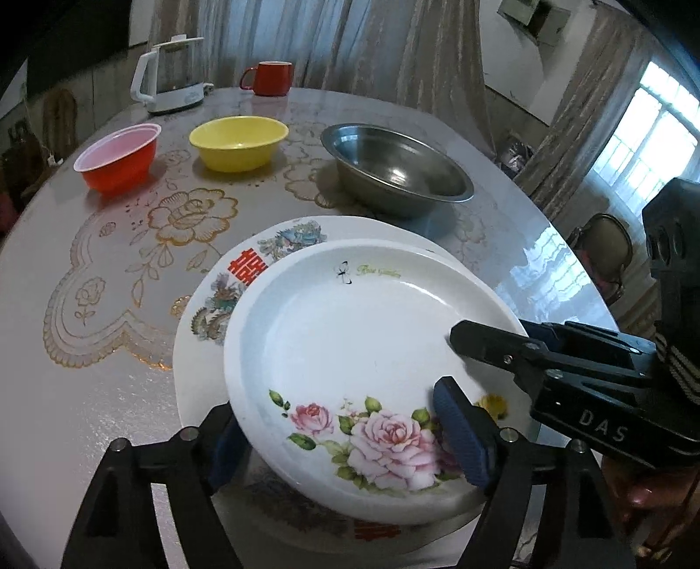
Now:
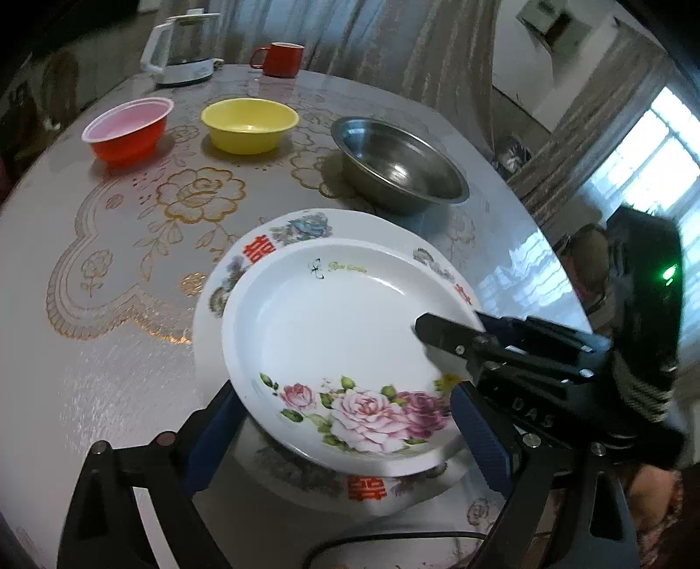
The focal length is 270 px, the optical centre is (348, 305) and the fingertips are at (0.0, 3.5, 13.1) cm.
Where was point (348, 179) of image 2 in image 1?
[345, 187]
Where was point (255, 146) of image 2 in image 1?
[246, 162]
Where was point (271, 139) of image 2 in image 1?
[262, 154]
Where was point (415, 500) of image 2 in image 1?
[434, 536]
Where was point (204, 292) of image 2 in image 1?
[185, 314]
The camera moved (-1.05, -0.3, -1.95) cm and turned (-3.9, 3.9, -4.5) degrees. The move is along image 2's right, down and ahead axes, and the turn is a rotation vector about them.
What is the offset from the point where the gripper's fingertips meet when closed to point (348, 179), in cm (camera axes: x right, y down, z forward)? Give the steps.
Same point in image 1: (345, 187)
Lens distortion: too large to triangulate
Depth: about 27.4 cm
Right of the camera: about 0.0 cm
Down from the camera: about -13.9 cm
From the fingertips = (right, down, depth) - fingertips = (0.0, -13.9, 27.4) - (0.0, 3.5, 13.1) = (0.0, -17.4, 14.3) cm
If I closed now, would that point be between the fingertips? no
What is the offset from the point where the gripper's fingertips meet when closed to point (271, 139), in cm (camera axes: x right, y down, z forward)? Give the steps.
Same point in image 1: (262, 154)
Lens distortion: too large to triangulate
Depth: about 24.6 cm
Right of the camera: about -8.4 cm
Down from the camera: about -18.2 cm
From the fingertips = (right, down, depth) - fingertips = (-8.4, -18.2, 24.6) - (0.0, 3.5, 13.1) = (-8.4, -21.7, 11.5) cm
If I closed now, would that point be between the fingertips? no
